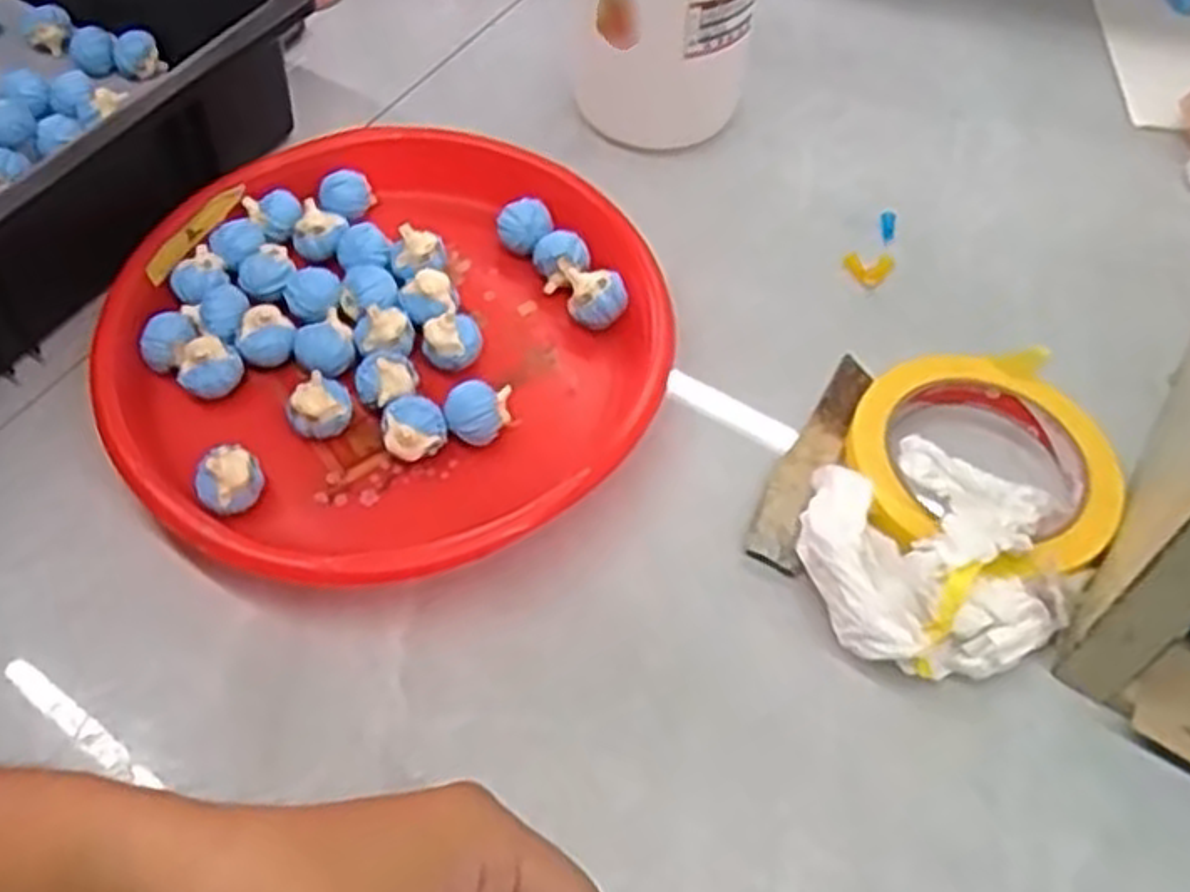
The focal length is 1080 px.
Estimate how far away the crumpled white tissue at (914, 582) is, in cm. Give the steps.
Edge pixels: (809, 581), (1062, 582)
Actual size ~ 9.7 cm
Size in pixels = sqrt((1062 - 809)**2 + (582 - 581)**2) = 253 px
Depth = focal length * actual size / size in pixels = 1080 * 9.7 / 253 = 41.4 cm
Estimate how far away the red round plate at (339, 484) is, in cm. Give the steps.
Edge pixels: (89, 352), (677, 352)
Actual size ~ 27.1 cm
Size in pixels = 677 - 89 = 588 px
Depth = focal length * actual size / size in pixels = 1080 * 27.1 / 588 = 49.8 cm
